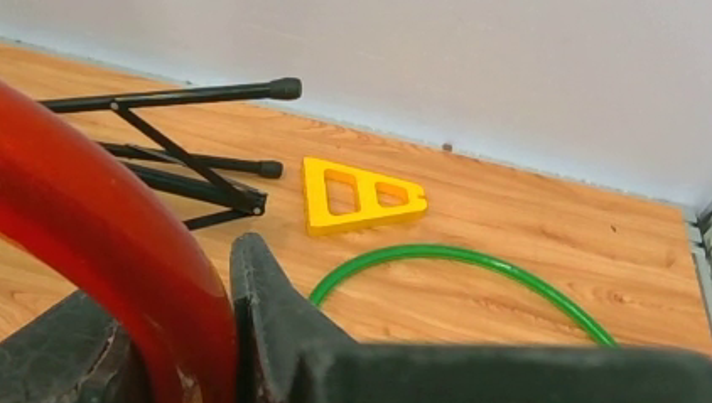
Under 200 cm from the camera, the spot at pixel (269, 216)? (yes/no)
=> yes
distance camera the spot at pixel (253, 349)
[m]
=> ~0.085 m
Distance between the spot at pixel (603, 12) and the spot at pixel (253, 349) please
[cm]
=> ~72.6 cm
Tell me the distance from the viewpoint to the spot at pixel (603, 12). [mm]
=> ~737 mm
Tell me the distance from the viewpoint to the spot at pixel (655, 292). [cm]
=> ~78.1 cm
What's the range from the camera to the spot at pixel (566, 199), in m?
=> ~0.846 m
